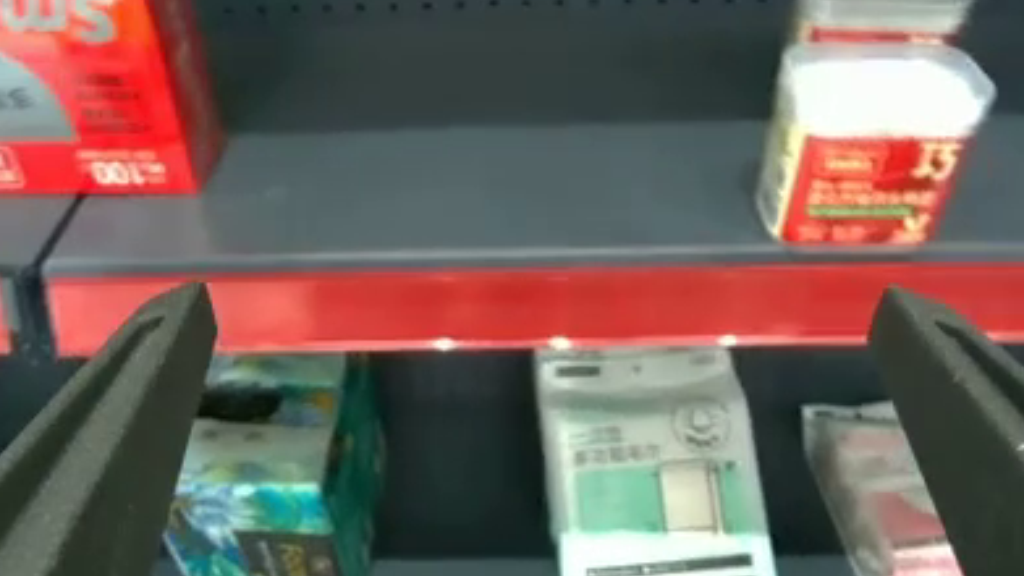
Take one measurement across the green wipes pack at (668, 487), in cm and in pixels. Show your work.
Real size ~ 17.9 cm
Endpoints: (548, 501), (759, 478)
Apparent size = sqrt((759 - 548)**2 + (501 - 478)**2) = 212 px
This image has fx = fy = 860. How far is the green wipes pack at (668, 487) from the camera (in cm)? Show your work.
Distance from the camera = focal length * real size / apparent size = 860 * 17.9 / 212 = 72.6 cm
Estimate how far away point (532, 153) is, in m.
0.489
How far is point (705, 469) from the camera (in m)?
0.718
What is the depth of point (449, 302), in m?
0.417
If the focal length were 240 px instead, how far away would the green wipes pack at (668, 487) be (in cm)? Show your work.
Distance from the camera = focal length * real size / apparent size = 240 * 17.9 / 212 = 20.3 cm
